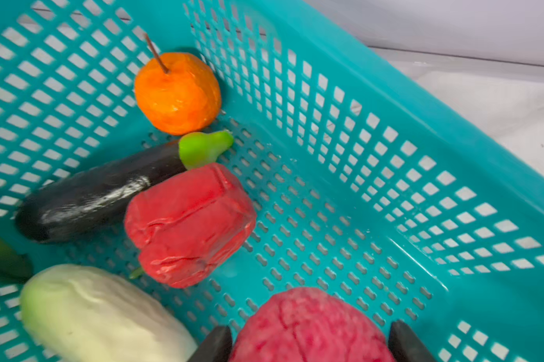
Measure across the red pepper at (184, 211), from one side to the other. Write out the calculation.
Actual size ≈ 6.3 cm
Edges: (168, 179), (214, 269)
Apparent size = √((214 - 168)² + (269 - 179)²) = 101 px
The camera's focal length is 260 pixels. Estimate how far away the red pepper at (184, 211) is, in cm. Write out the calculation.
Distance = focal length · actual size / apparent size = 260 · 6.3 / 101 = 16.2 cm
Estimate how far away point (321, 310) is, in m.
0.077
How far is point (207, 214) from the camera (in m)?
0.162
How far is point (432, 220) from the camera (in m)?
0.158
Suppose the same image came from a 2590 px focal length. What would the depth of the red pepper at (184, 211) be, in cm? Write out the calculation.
Distance = focal length · actual size / apparent size = 2590 · 6.3 / 101 = 161.6 cm
